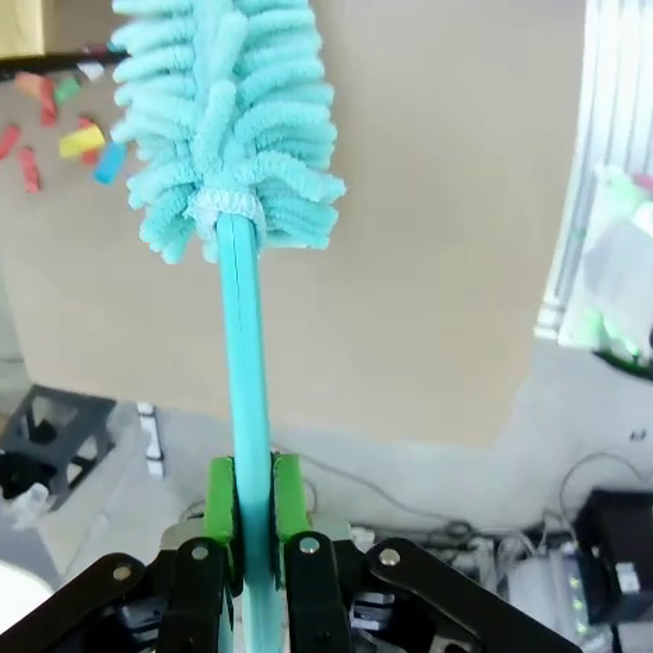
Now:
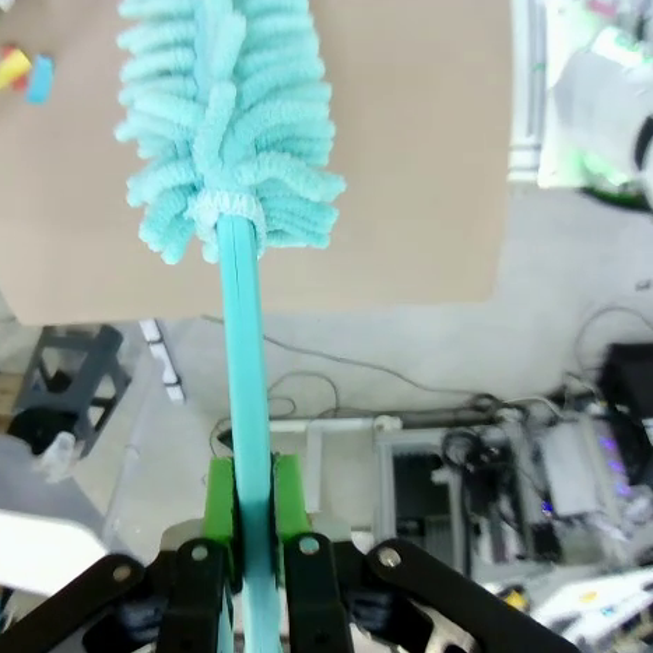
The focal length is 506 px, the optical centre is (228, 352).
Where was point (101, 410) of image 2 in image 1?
[79, 469]
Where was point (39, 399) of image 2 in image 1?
[21, 445]
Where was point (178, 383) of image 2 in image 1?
[160, 459]
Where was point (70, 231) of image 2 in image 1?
[105, 311]
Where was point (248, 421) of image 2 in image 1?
moved
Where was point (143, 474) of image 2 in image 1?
[107, 539]
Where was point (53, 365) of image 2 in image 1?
[41, 415]
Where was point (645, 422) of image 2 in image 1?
[617, 567]
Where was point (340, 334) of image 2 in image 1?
[330, 442]
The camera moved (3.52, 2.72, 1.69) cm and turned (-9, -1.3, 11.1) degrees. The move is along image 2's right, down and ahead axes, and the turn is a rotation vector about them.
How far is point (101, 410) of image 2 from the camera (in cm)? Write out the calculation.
In image 1: (79, 469)
Lens distortion: too large to triangulate
Estimated depth ~ 199.9 cm
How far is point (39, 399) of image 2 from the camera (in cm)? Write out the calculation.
In image 1: (21, 445)
Lens distortion: too large to triangulate
Estimated depth ~ 168.9 cm
